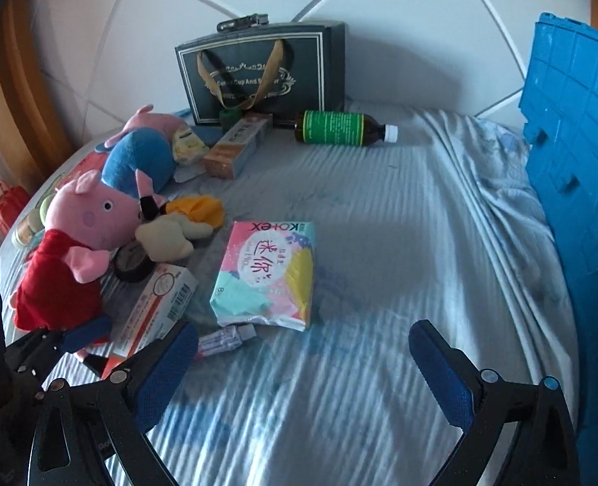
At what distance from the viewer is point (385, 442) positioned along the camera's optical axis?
135 millimetres

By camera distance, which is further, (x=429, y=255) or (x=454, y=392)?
(x=429, y=255)

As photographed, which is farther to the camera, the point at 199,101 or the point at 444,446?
the point at 199,101

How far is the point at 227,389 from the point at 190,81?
46.3 centimetres

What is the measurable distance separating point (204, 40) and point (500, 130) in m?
0.57

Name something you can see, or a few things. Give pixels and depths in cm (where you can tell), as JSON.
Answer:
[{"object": "brown bottle", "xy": [342, 127], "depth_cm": 31.9}, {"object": "dark gift bag", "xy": [263, 71], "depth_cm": 31.6}, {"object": "blue-dressed plush", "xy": [143, 158], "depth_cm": 26.4}, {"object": "orange carton", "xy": [238, 146], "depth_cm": 32.0}, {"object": "pad pack", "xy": [267, 273], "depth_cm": 17.8}, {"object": "blue crate", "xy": [591, 195]}]

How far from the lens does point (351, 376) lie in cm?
17.1

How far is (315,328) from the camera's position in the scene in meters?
0.20

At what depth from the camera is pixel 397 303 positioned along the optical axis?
0.665ft

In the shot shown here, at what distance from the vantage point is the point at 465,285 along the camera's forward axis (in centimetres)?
20.1

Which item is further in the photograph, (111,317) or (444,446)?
(111,317)

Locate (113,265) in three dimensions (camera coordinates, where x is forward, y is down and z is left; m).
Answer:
(0.245, 0.026, 0.221)

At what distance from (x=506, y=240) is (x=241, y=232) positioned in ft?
0.92

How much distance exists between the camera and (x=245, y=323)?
0.19 meters

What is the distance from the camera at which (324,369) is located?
6.92 inches

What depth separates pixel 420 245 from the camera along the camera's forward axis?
23.7 centimetres

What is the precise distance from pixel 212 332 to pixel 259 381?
5.9 cm

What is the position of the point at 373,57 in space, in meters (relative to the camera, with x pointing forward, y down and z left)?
(0.391, -0.366, -0.144)
